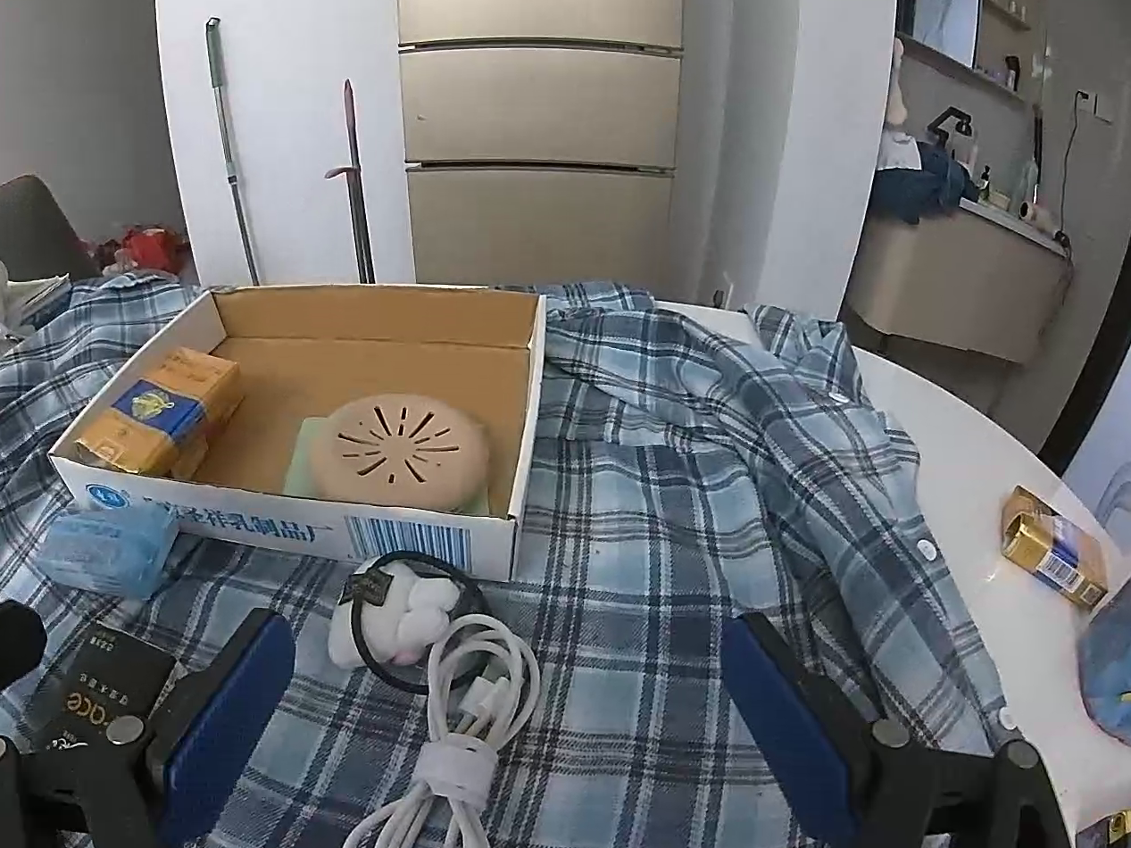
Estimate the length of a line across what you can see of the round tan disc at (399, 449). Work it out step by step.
Actual size ≈ 7.9 cm
Endpoints: (313, 441), (488, 459)
Size in pixels = √((488 − 313)² + (459 − 441)²) = 176 px
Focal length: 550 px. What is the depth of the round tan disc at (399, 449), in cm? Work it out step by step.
Distance = focal length × actual size ÷ size in pixels = 550 × 7.9 ÷ 176 = 24.7 cm
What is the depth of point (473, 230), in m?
1.034
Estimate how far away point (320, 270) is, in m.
1.632
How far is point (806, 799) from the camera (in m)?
0.064
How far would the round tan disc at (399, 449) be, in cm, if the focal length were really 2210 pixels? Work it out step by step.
Distance = focal length × actual size ÷ size in pixels = 2210 × 7.9 ÷ 176 = 99.2 cm
